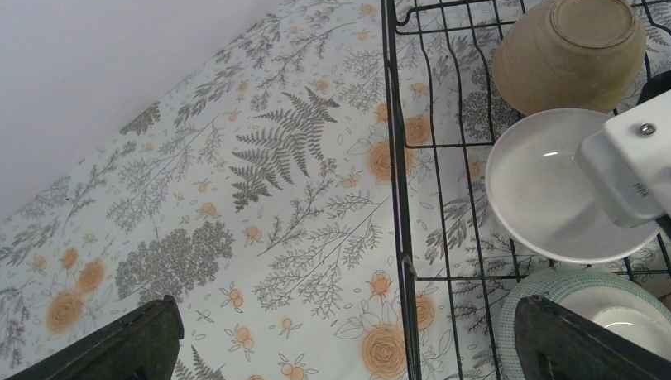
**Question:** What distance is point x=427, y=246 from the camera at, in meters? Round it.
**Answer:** 0.32 m

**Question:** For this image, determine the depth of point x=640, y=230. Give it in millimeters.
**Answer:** 228 mm

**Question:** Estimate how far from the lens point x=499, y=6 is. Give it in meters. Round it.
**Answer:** 0.39 m

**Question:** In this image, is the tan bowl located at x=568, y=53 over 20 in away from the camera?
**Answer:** nope

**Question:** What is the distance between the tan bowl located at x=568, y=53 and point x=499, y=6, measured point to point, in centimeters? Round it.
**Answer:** 16 cm

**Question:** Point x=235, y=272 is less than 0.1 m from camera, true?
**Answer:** nope

